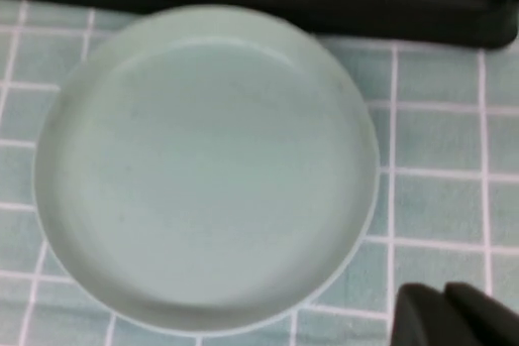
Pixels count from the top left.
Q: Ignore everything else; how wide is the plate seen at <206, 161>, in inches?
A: 7.8
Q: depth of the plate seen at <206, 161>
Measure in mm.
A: 374
